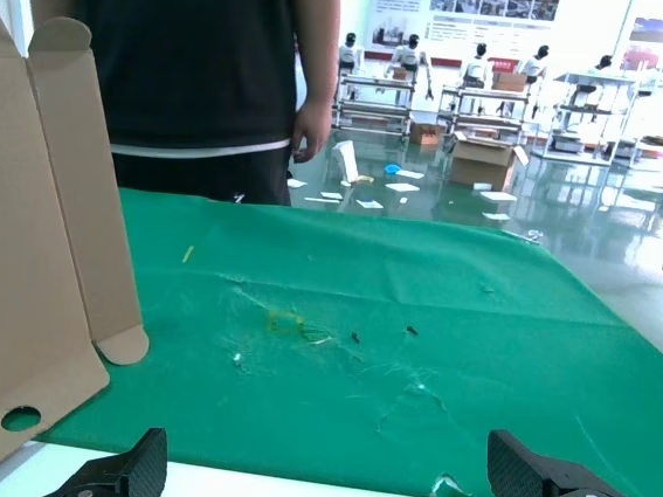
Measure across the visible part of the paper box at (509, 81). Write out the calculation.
True size ~ 40.1 cm
Edge pixels: (494, 80), (526, 83)
Size in pixels = sqrt((526 - 494)**2 + (83 - 80)**2) = 32 px
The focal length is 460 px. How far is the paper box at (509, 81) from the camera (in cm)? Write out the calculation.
Distance from the camera = focal length * true size / size in pixels = 460 * 40.1 / 32 = 576.4 cm
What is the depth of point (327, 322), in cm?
48.1
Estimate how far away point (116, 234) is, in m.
0.392
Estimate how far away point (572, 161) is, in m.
5.380
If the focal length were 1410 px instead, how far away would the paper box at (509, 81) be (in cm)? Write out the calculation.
Distance from the camera = focal length * true size / size in pixels = 1410 * 40.1 / 32 = 1766.9 cm
